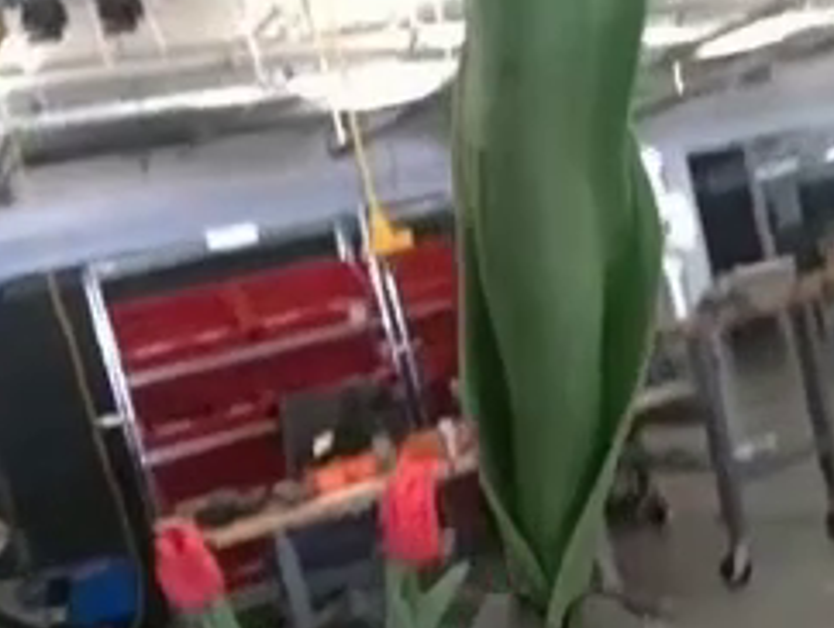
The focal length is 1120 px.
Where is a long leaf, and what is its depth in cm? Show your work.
Pixel: (556, 236)
Edges: (459, 213), (651, 205)
Size in the image = √((651 − 459)² + (213 − 205)²) = 192 px
True size ≈ 1.7 cm
Distance from the camera = focal length × true size / size in the image = 1120 × 1.7 / 192 = 9.9 cm
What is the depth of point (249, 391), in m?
4.351
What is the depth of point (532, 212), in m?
0.094
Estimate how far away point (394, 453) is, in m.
3.489
